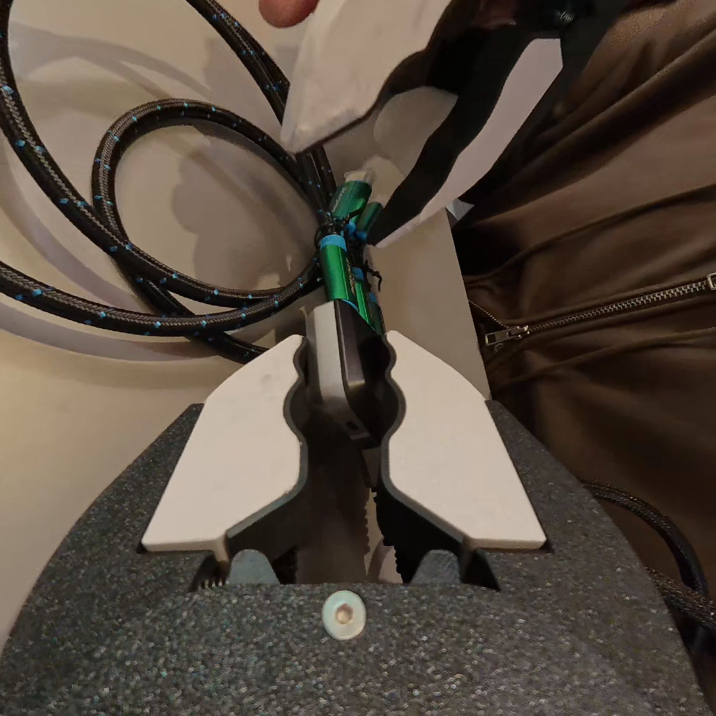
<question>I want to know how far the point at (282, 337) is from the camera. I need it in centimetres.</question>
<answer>16.5 centimetres</answer>
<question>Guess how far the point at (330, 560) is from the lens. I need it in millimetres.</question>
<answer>147 millimetres</answer>
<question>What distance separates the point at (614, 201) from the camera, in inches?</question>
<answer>9.9 inches</answer>
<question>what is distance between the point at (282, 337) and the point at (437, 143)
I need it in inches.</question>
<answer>3.9 inches</answer>
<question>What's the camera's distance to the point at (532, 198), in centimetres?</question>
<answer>31.3 centimetres</answer>
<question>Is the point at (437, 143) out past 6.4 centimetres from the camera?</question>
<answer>yes</answer>
